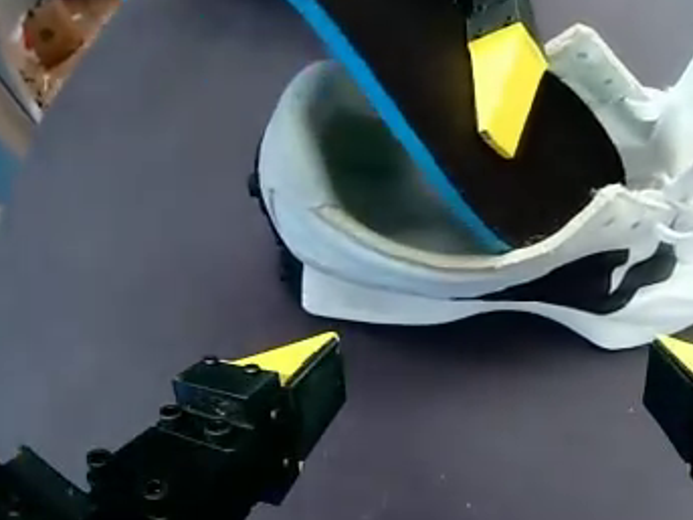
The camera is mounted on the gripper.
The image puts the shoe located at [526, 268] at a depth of 4.9 inches.
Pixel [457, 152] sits 4.1 inches from the camera.
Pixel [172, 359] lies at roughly 8.7 inches from the camera.
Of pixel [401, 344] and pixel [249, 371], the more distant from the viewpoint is pixel [401, 344].
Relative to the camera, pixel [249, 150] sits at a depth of 10.1 inches.
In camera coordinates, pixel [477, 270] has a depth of 5.0 inches.
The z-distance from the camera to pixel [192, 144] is 10.3 inches.
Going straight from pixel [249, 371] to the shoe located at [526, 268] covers 3.4 inches.
